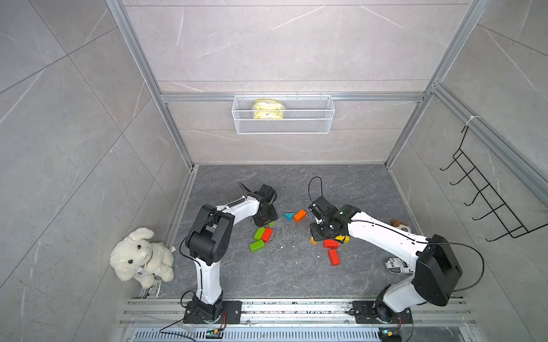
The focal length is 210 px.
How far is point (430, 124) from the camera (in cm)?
94.3
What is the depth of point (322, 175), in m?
1.175
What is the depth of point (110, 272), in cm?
69.2
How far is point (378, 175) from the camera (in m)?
1.183
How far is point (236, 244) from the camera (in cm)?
91.8
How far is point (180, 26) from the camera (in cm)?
74.6
